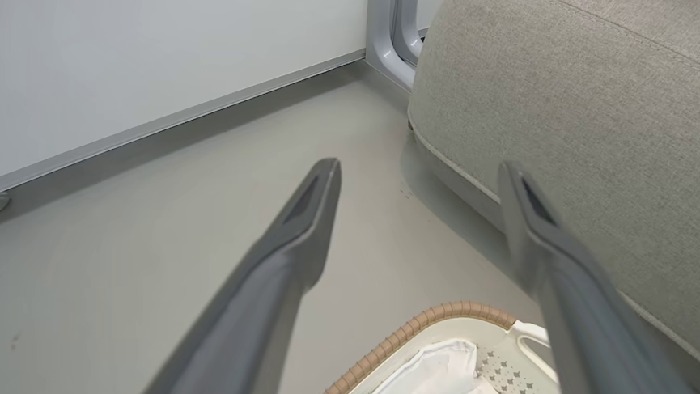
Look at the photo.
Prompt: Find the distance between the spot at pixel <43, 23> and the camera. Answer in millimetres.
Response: 393 mm

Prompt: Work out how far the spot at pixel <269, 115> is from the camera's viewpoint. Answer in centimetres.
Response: 63.2 cm

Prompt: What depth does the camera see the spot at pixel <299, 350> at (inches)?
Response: 15.6 in

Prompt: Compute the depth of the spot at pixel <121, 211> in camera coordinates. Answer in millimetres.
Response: 497 mm

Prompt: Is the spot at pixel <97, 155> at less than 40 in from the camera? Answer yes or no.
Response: Yes

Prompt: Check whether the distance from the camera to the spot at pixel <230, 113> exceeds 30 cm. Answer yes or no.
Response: Yes

